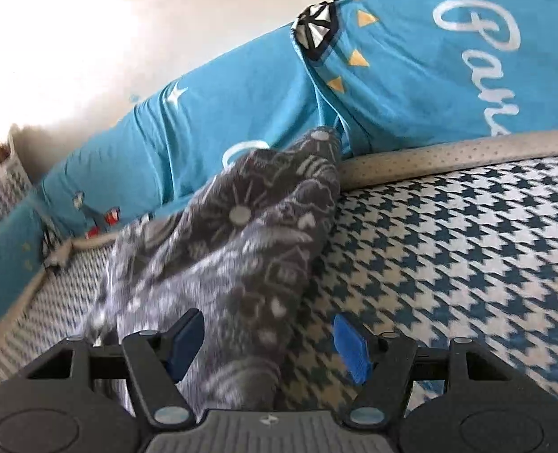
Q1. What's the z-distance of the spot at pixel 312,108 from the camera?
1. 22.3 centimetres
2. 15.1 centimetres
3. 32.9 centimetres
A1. 3. 32.9 centimetres

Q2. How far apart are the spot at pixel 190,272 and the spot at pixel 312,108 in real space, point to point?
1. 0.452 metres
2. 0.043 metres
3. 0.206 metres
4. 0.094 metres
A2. 3. 0.206 metres

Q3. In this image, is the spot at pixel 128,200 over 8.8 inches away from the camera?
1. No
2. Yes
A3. 2. Yes

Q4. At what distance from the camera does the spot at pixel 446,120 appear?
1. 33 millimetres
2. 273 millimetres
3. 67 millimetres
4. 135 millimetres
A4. 2. 273 millimetres

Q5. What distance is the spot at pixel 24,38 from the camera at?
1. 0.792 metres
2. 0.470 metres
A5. 2. 0.470 metres

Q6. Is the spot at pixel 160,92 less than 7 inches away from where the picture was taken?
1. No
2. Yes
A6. 1. No

